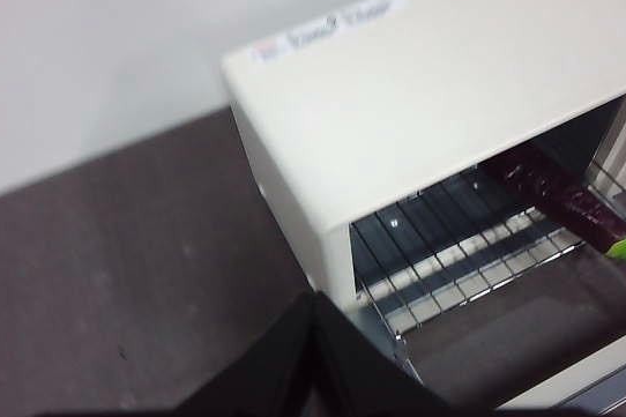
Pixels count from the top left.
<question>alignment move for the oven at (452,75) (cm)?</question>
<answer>right by 10.6 centimeters, up by 2.3 centimeters</answer>
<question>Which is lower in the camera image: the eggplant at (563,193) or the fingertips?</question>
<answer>the fingertips</answer>
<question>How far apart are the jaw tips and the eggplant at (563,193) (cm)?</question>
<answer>38.1 centimeters</answer>
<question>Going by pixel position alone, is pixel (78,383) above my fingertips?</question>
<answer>no</answer>
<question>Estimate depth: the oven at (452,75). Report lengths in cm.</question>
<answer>40.0 centimeters</answer>
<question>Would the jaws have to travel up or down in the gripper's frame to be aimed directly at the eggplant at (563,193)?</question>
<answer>down</answer>
